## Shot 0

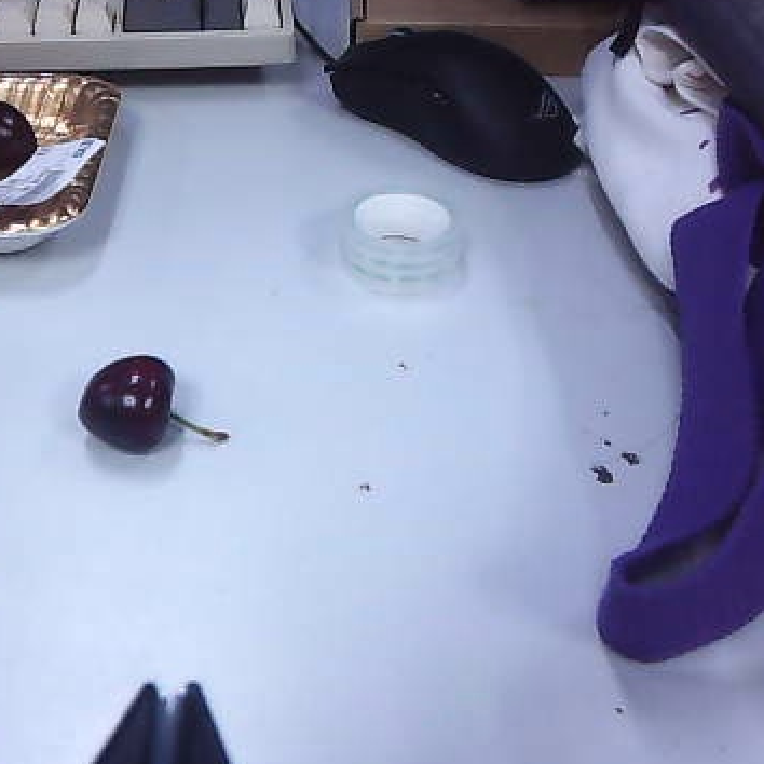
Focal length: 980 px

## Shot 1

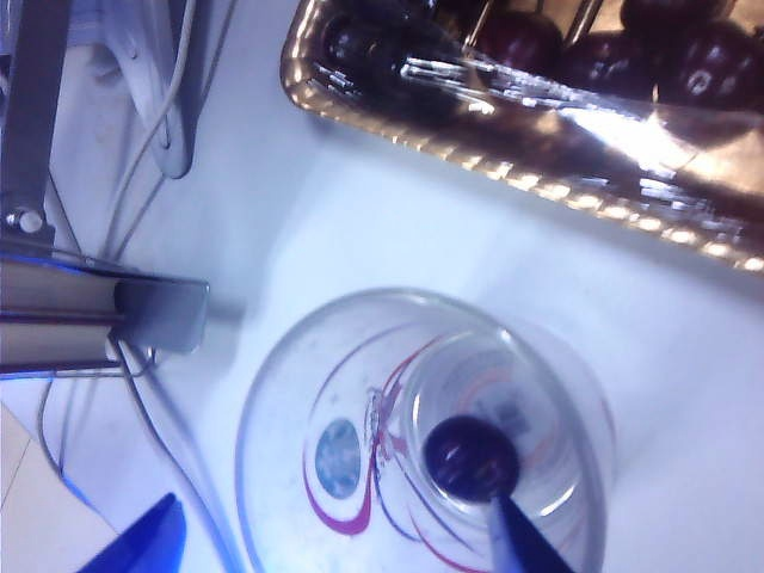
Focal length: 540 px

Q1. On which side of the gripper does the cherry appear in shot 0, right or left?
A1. left

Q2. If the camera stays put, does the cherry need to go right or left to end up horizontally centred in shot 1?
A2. left

